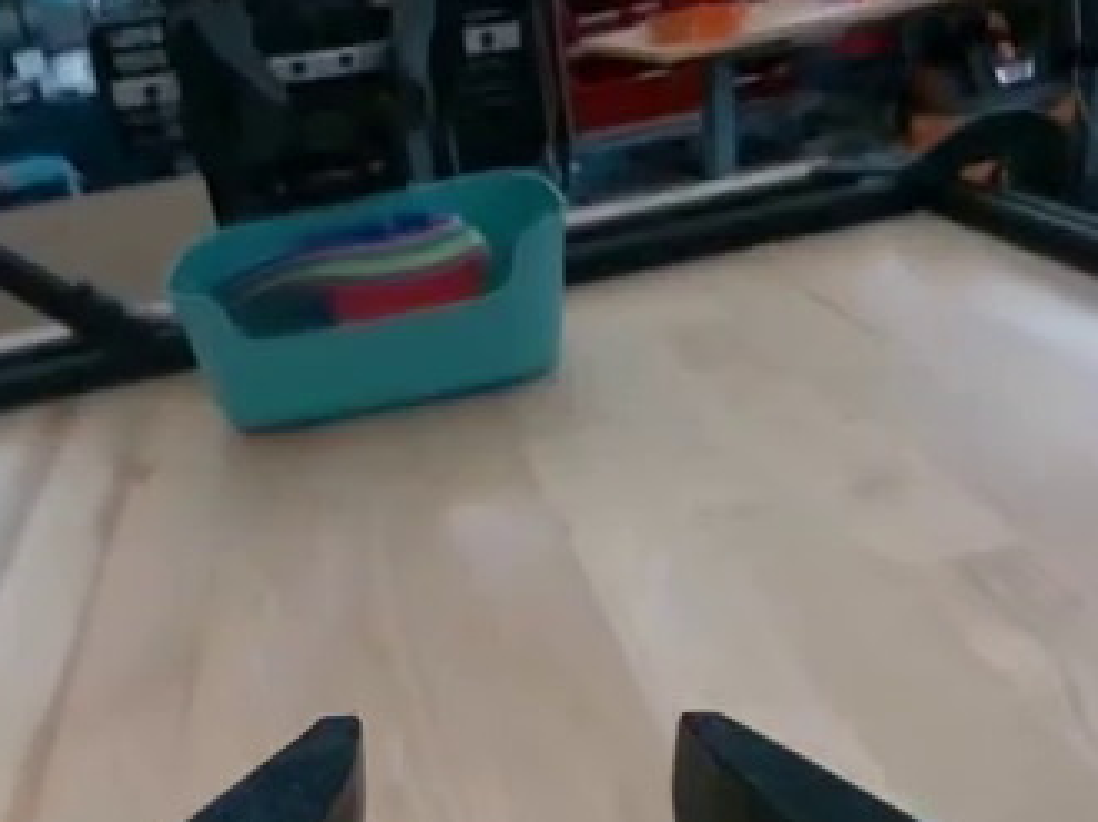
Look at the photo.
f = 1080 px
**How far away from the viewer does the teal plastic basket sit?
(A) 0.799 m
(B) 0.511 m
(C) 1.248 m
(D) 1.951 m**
(B) 0.511 m

